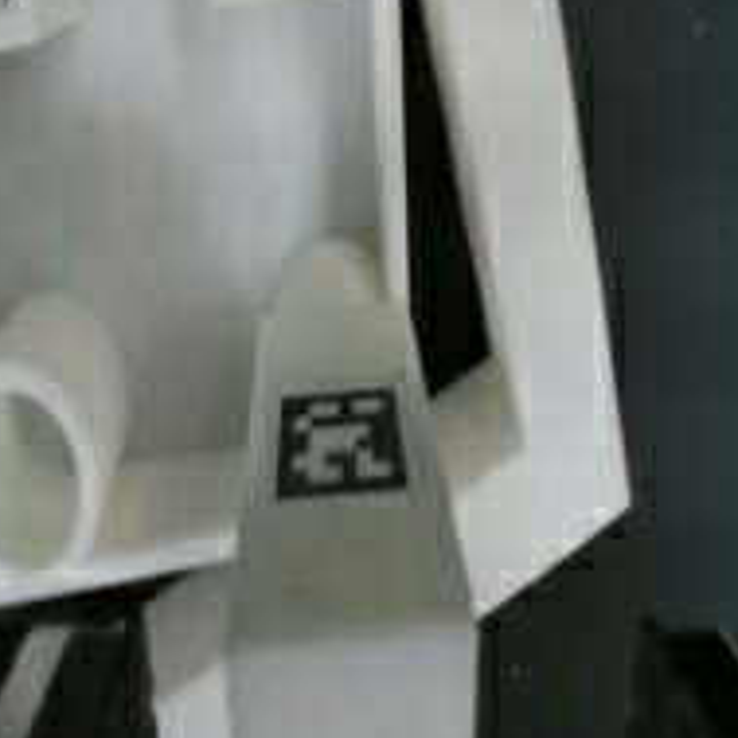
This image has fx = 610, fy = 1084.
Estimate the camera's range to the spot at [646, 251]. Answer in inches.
about 6.4 inches
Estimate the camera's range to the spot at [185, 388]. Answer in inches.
about 6.2 inches
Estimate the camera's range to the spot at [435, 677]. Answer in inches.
about 3.0 inches
